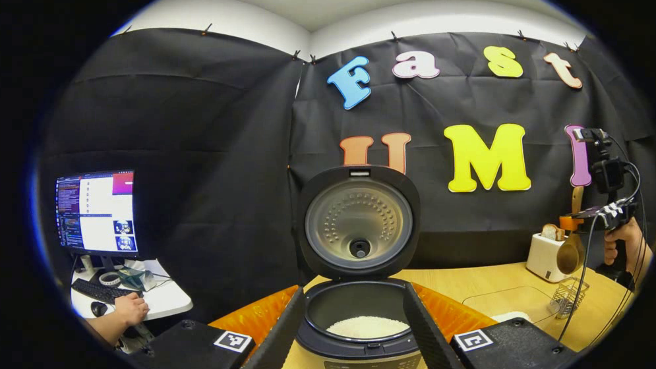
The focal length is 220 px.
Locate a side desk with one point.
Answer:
[162, 298]

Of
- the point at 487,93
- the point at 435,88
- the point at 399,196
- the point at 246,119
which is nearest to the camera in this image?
the point at 399,196

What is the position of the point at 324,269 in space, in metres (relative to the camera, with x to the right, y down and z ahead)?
(-0.010, 0.179, 0.364)

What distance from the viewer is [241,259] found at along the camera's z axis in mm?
817

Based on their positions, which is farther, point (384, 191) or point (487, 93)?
point (487, 93)

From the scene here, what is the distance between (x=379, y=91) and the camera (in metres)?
0.890

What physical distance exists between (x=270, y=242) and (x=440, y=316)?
926 millimetres

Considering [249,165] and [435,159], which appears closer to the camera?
[435,159]

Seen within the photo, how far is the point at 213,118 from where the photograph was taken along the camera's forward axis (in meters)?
0.786

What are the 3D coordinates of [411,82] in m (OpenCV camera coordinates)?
(0.358, -0.539, 0.798)

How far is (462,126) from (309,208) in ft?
2.322

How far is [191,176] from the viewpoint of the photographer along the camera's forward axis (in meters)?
0.733

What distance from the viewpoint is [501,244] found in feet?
1.845

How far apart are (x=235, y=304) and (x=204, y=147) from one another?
790 millimetres

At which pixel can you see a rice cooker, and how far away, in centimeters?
(360, 350), 16.5 centimeters

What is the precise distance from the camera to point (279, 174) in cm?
99.3

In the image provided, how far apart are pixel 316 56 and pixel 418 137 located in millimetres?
921

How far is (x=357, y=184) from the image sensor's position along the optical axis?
345 mm

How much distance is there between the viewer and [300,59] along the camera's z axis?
1.105m
